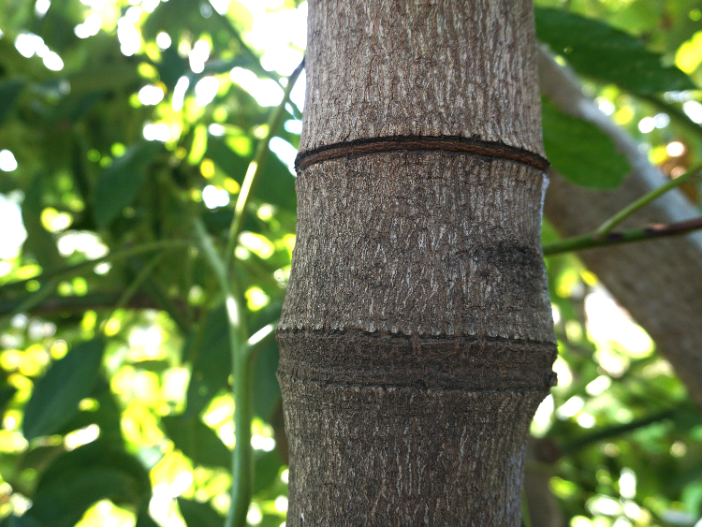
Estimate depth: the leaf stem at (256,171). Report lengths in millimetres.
280 millimetres
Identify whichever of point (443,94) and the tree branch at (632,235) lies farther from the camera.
the tree branch at (632,235)
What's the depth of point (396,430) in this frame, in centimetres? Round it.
19 centimetres
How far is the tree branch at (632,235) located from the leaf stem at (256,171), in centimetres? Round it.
12 centimetres
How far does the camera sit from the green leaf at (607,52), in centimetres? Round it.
31 centimetres
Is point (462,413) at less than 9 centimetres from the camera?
nope
